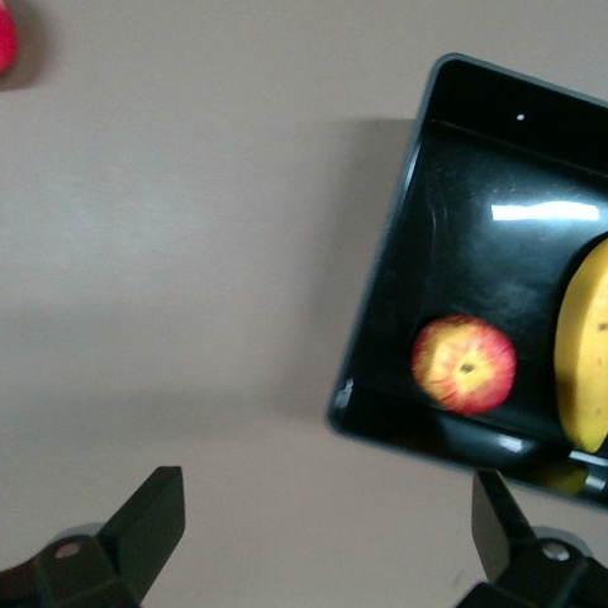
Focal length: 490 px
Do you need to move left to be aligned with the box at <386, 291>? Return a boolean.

False

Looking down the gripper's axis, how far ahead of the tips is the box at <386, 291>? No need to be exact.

24 cm.

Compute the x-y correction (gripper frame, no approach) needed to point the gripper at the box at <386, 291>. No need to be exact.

Right 3 cm, then up 6 cm.

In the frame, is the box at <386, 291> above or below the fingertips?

Above.

